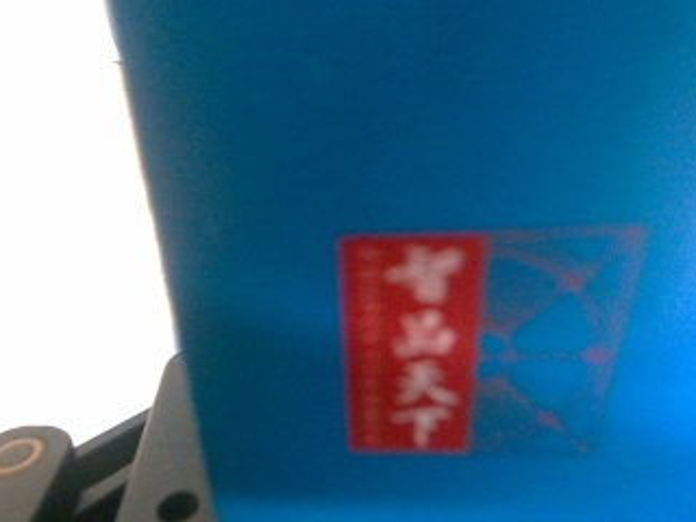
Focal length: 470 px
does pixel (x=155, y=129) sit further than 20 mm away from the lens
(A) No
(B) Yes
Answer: B
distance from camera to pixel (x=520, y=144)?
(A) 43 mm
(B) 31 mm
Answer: A
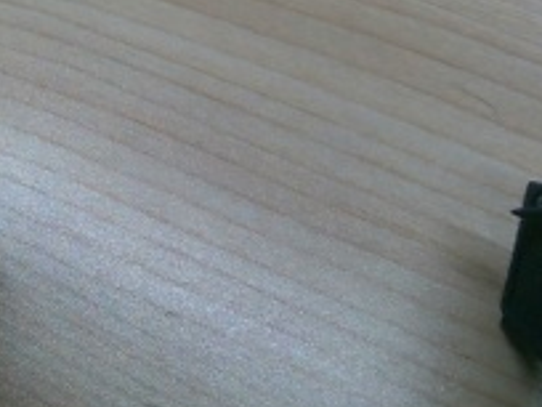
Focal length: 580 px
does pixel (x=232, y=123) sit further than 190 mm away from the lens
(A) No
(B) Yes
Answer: A
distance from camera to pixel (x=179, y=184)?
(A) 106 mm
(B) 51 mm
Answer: A
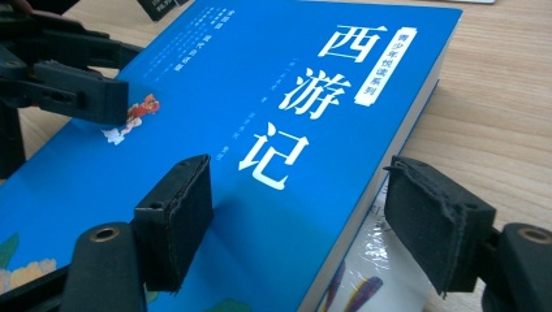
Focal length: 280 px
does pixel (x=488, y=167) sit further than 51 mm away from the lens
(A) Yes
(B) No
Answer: A
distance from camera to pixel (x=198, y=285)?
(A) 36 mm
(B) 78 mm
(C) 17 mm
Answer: B
